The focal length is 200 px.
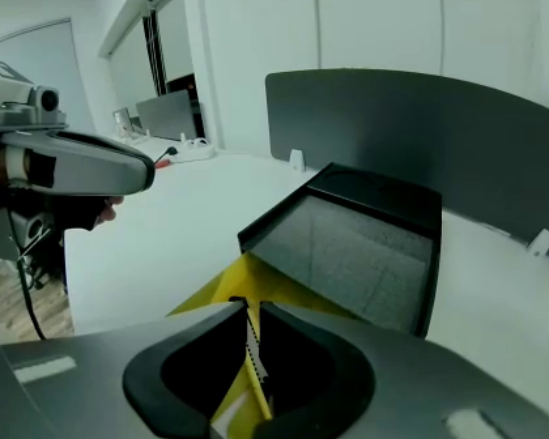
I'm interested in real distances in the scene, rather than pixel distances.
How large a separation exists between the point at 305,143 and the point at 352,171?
187 millimetres

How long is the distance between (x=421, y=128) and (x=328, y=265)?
0.314 metres

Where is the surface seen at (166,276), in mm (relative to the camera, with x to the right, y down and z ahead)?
(-159, 87, 264)

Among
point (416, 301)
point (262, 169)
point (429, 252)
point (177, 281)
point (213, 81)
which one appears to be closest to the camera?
point (416, 301)

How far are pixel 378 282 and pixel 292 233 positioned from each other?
0.370ft

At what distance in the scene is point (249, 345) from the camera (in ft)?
0.612

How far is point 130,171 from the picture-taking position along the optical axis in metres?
0.100

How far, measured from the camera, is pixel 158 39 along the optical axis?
0.932 m

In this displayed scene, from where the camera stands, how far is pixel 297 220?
0.266 meters

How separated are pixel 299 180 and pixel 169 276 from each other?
1.176ft

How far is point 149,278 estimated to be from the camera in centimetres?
25.9

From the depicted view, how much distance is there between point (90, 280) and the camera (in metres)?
0.247

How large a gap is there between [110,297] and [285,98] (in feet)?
1.765

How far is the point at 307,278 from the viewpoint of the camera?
0.638ft

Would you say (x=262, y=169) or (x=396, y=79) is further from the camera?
(x=262, y=169)

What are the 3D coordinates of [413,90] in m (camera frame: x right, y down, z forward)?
(0.249, -0.218, 0.271)

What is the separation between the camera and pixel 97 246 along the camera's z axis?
31.1cm

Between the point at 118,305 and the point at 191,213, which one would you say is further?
the point at 191,213

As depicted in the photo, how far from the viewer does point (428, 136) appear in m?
0.300

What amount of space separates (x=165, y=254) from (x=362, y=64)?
59.8 centimetres

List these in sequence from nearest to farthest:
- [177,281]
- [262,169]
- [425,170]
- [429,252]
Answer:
[429,252] < [177,281] < [425,170] < [262,169]

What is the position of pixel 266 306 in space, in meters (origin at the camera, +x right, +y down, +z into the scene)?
(-0.004, 0.051, 0.112)
